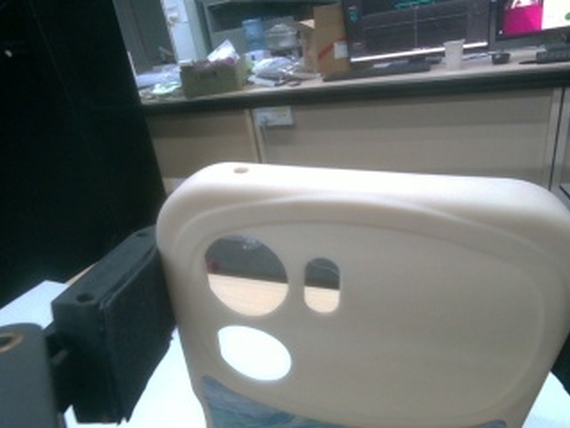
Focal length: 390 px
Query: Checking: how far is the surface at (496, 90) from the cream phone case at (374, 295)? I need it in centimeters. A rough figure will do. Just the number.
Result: 147
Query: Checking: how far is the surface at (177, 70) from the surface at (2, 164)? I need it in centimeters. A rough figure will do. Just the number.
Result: 115
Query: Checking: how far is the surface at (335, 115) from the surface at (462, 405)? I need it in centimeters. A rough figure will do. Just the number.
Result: 160
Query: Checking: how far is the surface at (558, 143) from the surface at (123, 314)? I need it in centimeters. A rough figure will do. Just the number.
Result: 158
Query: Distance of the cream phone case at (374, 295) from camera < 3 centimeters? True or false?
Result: False
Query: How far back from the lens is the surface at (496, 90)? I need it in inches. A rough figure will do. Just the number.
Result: 51
